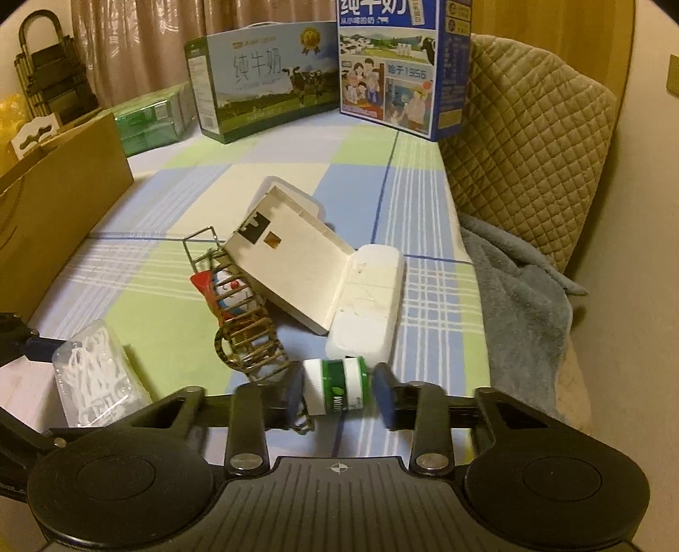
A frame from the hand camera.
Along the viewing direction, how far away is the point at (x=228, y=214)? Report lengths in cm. Approximately 32.7 centimetres
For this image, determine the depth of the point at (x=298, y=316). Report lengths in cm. Approximately 20.7 centimetres
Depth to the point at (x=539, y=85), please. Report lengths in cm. Approximately 41.6 centimetres
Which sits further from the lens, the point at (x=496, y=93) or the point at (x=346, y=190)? The point at (x=496, y=93)
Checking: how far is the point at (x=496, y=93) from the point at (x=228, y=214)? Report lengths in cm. Approximately 51.2 centimetres
